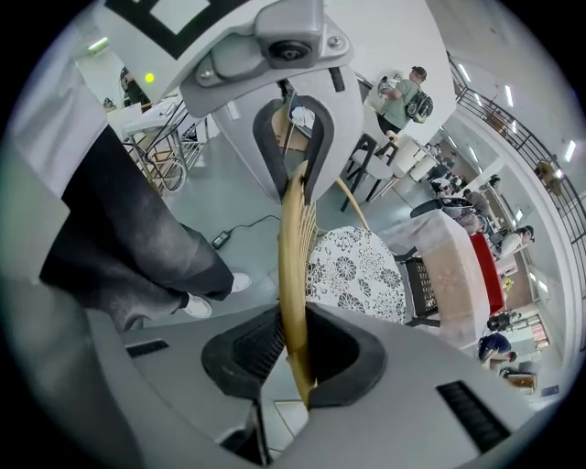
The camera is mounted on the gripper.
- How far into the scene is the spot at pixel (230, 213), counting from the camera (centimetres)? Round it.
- It's about 89 centimetres away.
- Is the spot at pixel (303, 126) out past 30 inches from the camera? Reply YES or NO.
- YES
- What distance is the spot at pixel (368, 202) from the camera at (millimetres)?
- The camera is 1460 millimetres from the spot at pixel (368, 202).
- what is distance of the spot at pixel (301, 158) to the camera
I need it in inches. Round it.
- Roughly 54 inches from the viewpoint.
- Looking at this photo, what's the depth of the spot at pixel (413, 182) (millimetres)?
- Roughly 2476 millimetres from the viewpoint.
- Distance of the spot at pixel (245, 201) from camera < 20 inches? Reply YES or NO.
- NO
